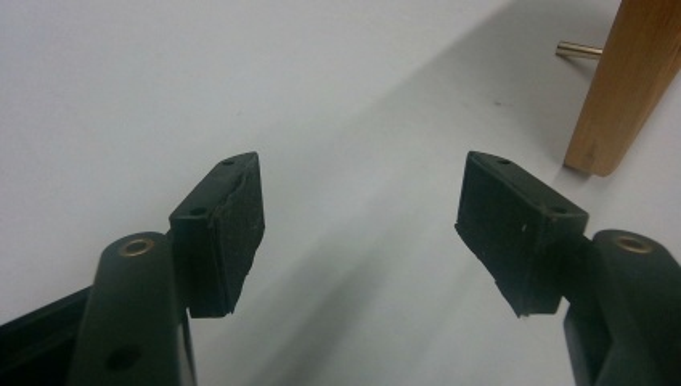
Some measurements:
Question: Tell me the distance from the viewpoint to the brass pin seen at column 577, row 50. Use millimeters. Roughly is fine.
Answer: The depth is 229 millimetres.

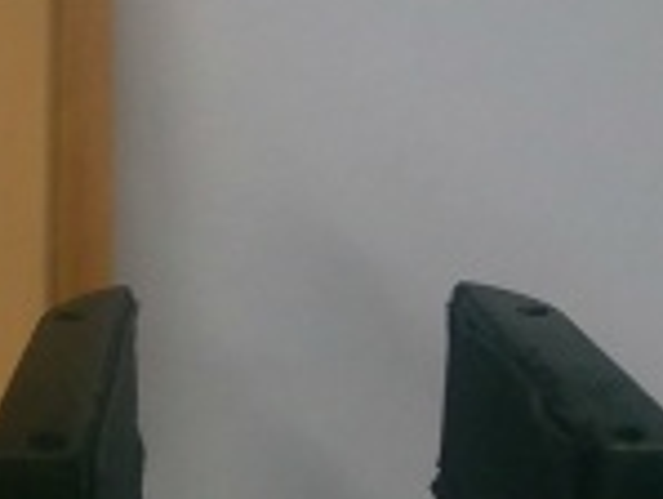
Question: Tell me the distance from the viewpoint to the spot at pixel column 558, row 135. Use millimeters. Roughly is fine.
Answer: The depth is 200 millimetres.

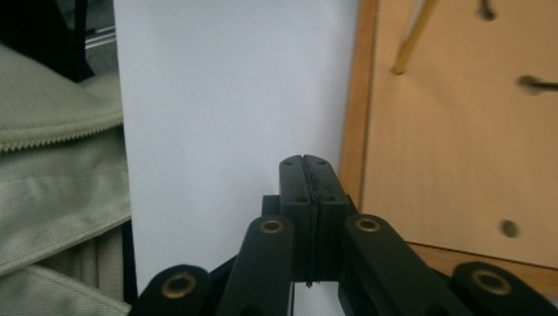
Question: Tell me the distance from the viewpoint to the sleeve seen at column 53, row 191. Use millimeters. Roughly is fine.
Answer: The depth is 148 millimetres.

